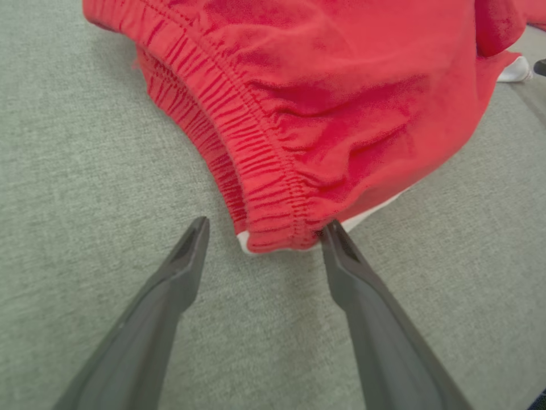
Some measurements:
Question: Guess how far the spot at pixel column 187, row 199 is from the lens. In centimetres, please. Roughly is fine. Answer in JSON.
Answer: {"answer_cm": 11}

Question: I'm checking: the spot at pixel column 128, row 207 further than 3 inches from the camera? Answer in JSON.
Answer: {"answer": true}

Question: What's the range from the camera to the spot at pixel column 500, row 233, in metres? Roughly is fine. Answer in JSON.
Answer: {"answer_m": 0.15}

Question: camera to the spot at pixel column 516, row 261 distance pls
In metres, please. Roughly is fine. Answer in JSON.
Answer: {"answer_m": 0.15}

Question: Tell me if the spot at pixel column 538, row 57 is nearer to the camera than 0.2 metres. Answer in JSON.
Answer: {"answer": false}

